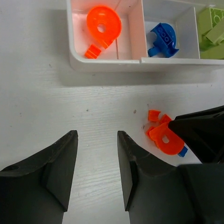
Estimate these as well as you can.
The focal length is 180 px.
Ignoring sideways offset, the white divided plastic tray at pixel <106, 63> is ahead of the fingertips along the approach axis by 8 centimetres.
